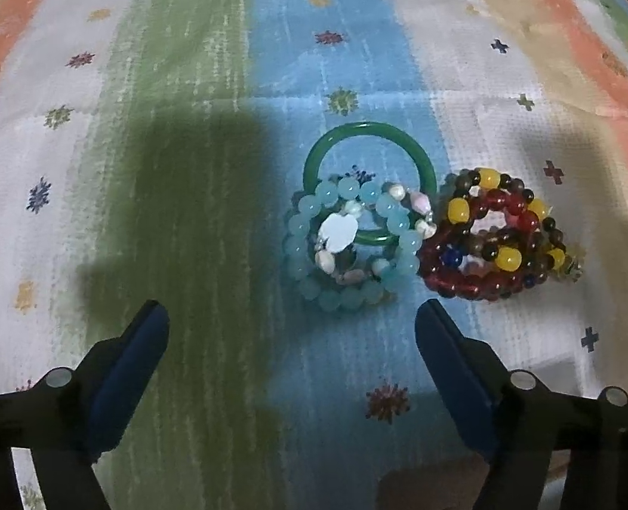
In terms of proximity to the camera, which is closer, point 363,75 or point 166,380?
point 166,380

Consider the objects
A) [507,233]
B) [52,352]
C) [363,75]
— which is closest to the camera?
[52,352]

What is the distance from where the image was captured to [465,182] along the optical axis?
0.638ft

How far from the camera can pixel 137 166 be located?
0.186 m

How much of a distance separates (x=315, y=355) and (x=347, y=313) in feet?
0.085

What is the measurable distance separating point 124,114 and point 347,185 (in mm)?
144

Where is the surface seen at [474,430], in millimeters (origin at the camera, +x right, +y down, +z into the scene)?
(38, 43, 75)

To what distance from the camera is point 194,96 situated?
20.4cm

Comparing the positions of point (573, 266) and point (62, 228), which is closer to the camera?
point (62, 228)

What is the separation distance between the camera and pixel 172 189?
18.5cm

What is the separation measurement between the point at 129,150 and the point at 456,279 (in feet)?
0.640

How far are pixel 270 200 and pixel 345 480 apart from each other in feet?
0.489

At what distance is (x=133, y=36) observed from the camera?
0.214 meters

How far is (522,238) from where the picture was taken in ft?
0.621

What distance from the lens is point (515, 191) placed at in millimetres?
200

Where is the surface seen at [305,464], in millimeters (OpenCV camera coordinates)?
(-2, 99, 153)

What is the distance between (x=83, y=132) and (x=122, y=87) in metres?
0.042

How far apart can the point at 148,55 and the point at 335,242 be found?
0.185 metres

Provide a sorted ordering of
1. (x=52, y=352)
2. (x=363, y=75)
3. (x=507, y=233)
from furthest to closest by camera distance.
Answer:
1. (x=363, y=75)
2. (x=507, y=233)
3. (x=52, y=352)

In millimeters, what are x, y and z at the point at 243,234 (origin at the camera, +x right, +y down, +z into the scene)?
(-36, -10, 184)

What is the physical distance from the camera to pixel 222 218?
0.606ft

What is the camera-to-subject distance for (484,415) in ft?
0.237

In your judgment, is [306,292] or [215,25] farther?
[215,25]
